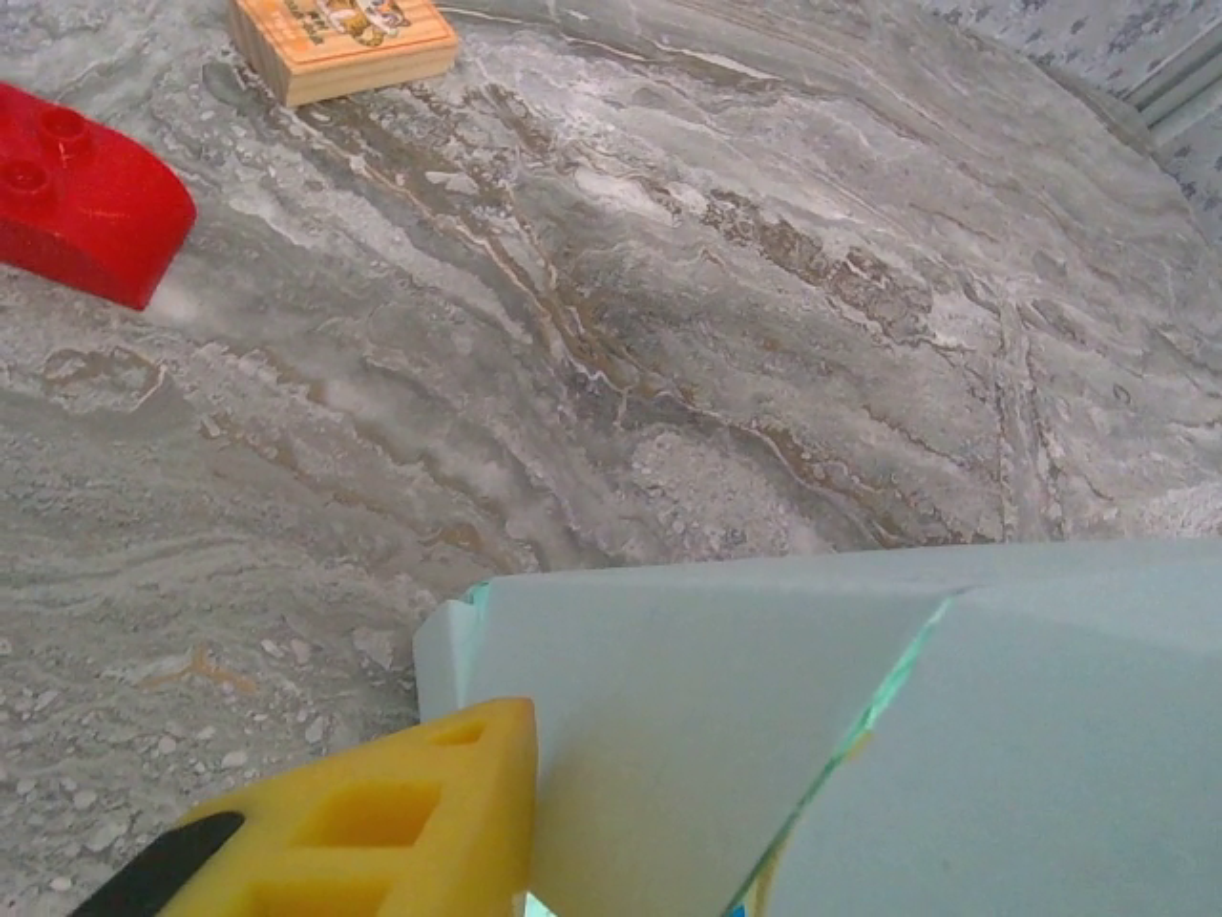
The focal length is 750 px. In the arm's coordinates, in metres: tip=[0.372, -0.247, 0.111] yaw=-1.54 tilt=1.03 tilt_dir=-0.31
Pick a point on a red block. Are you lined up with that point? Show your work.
Red block: pixel (77, 191)
Going straight down, the gripper lands at: (630, 741)
Gap right in the picture ≈ -0.098 m
Gap up in the picture ≈ 0.112 m
Picture right, in the arm's axes = (cos(yaw), sin(yaw)) = (cos(-1.54), sin(-1.54)) = (0.031, -1.000)
Picture up, in the arm's axes = (-sin(yaw), cos(yaw)) = (1.000, 0.031)
Move = gap right × picture right + gap up × picture up = -0.098 × (0.031, -1.000) + 0.112 × (1.000, 0.031) = (0.109, 0.101) m
New position = tip + move = (0.372, -0.247) + (0.109, 0.101) = (0.481, -0.146) m
Length of the move = √(0.109² + 0.101²) = 0.149 m
Lined up (within 0.02 m)? 0.149 ≥ 0.02, so no
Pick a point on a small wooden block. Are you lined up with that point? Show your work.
Small wooden block: pixel (346, 39)
Going straight down, the gripper lands at: (630, 741)
Gap right in the picture ≈ -0.056 m
Gap up in the picture ≈ 0.196 m
Picture right, in the arm's axes = (cos(yaw), sin(yaw)) = (cos(-1.54), sin(-1.54)) = (0.031, -1.000)
Picture up, in the arm's axes = (-sin(yaw), cos(yaw)) = (1.000, 0.031)
Move = gap right × picture right + gap up × picture up = -0.056 × (0.031, -1.000) + 0.196 × (1.000, 0.031) = (0.194, 0.062) m
New position = tip + move = (0.372, -0.247) + (0.194, 0.062) = (0.566, -0.185) m
Length of the move = √(0.194² + 0.062²) = 0.204 m
Lined up (within 0.02 m)? 0.204 ≥ 0.02, so no
